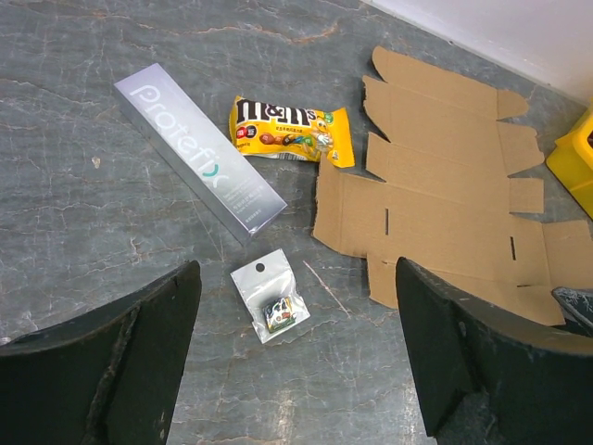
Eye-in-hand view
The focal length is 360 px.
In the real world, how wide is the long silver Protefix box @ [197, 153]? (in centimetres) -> 5.2 cm
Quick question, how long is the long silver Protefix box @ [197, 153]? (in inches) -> 6.6 in
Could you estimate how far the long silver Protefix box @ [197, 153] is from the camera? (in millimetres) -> 300 mm
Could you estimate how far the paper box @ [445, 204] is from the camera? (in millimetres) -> 423 mm
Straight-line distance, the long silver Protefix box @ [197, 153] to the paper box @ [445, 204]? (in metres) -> 0.284 m
